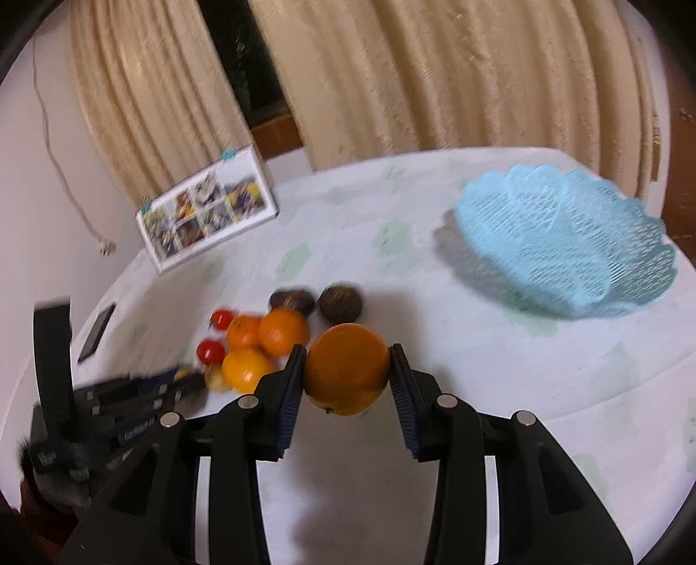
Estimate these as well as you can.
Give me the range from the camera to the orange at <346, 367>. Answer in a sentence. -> From the viewpoint of this photo, the orange at <346, 367> is 4 in away.
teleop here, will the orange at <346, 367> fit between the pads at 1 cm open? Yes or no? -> no
